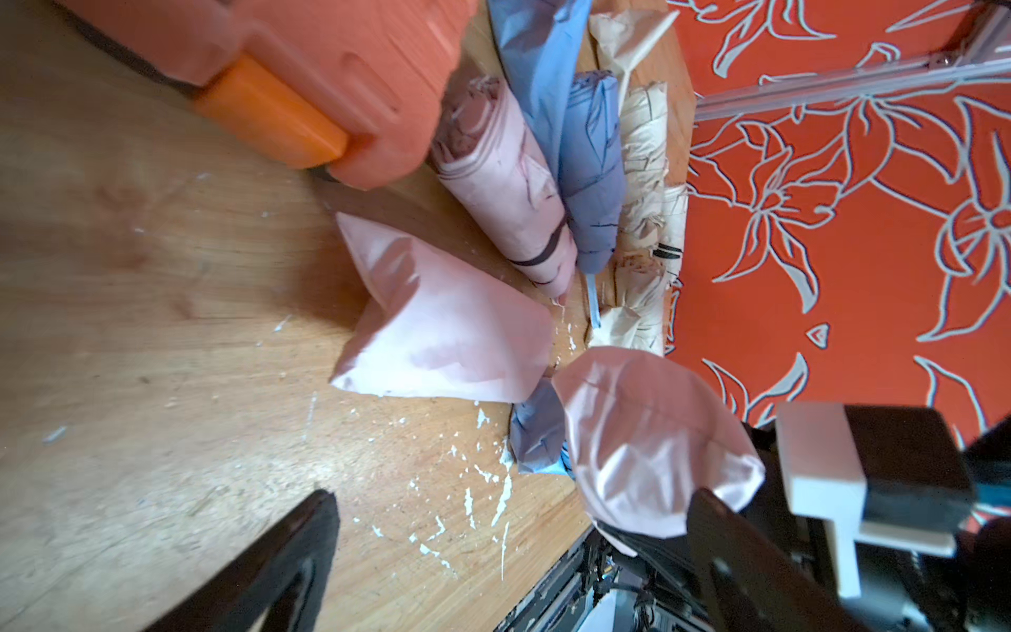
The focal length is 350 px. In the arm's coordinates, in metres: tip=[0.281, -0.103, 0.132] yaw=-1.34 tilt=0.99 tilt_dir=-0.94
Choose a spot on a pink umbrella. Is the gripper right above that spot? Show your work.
Pink umbrella: pixel (504, 191)
Going straight down, the gripper lands at: (304, 402)
Offset right in the image ≈ 0.092 m
Offset up in the image ≈ 0.094 m
Image right, in the arm's axes = (cos(yaw), sin(yaw)) = (cos(-1.34), sin(-1.34)) = (0.229, -0.973)
Image up, in the arm's axes = (-sin(yaw), cos(yaw)) = (0.973, 0.229)
Move = offset right · image right + offset up · image up = 0.092 · (0.229, -0.973) + 0.094 · (0.973, 0.229) = (0.113, -0.068) m
New position = tip + move = (0.281, -0.103) + (0.113, -0.068) = (0.394, -0.171) m
Length of the move = √(0.113² + (-0.068)²) = 0.132 m
Lined up (within 0.02 m)? 0.132 ≥ 0.02, so no
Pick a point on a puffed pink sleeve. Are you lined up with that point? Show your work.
Puffed pink sleeve: pixel (645, 437)
Going straight down, the gripper lands at: (304, 402)
Offset right in the image ≈ 0.051 m
Offset up in the image ≈ 0.002 m
Image right, in the arm's axes = (cos(yaw), sin(yaw)) = (cos(-1.34), sin(-1.34)) = (0.229, -0.973)
Image up, in the arm's axes = (-sin(yaw), cos(yaw)) = (0.973, 0.229)
Move = offset right · image right + offset up · image up = 0.051 · (0.229, -0.973) + 0.002 · (0.973, 0.229) = (0.014, -0.049) m
New position = tip + move = (0.281, -0.103) + (0.014, -0.049) = (0.295, -0.152) m
Length of the move = √(0.014² + (-0.049)²) = 0.051 m
Lined up (within 0.02 m)? 0.051 ≥ 0.02, so no
